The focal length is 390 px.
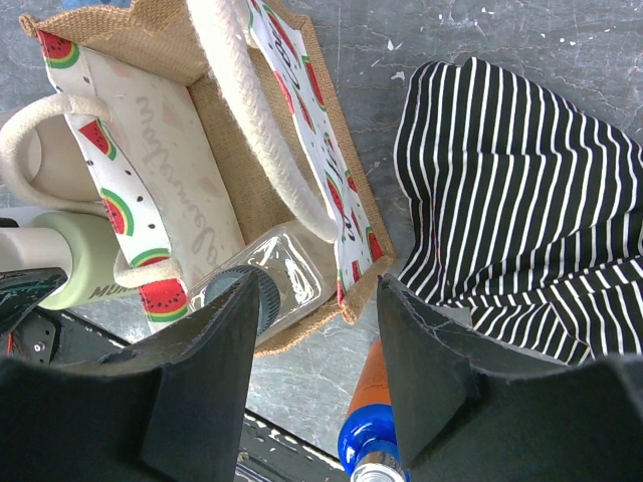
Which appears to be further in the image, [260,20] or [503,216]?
[503,216]

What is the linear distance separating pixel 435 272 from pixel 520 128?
12.2 centimetres

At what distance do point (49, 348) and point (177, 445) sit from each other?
0.495m

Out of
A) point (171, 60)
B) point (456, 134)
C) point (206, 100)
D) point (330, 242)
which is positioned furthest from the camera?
point (206, 100)

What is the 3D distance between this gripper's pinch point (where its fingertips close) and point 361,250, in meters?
0.127

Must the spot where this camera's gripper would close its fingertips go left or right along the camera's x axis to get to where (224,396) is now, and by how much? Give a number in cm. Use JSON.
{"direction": "left", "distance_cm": 2.2}

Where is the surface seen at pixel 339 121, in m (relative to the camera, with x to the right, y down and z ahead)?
(0.015, -0.102, 0.329)

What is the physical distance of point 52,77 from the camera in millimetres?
229

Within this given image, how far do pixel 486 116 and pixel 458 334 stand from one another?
0.215 m

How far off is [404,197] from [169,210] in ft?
0.611

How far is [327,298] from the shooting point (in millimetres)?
198

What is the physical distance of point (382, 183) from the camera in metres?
0.335

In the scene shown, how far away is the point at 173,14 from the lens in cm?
22.3

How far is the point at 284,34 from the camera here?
282 mm

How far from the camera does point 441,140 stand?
27.4 centimetres

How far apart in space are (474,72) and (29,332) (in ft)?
1.765

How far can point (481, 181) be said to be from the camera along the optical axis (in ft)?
0.873

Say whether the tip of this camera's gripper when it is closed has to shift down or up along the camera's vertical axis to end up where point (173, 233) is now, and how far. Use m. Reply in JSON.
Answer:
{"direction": "up", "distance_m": 0.023}

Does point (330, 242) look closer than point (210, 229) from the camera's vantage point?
Yes

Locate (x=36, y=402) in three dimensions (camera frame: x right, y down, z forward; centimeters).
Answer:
(-2.7, 1.5, 3.7)

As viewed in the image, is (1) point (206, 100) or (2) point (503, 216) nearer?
(2) point (503, 216)

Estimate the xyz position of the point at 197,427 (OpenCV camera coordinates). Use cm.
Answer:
(-2.4, 3.5, 7.4)

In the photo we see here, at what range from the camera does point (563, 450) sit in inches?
1.64

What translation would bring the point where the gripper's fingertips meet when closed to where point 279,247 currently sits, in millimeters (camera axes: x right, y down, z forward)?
(-19, -14, 45)

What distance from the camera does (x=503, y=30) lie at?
293 mm

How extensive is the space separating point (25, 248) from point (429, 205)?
276mm

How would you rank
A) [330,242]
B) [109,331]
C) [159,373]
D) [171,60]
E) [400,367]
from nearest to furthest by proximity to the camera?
[159,373] < [400,367] < [330,242] < [171,60] < [109,331]
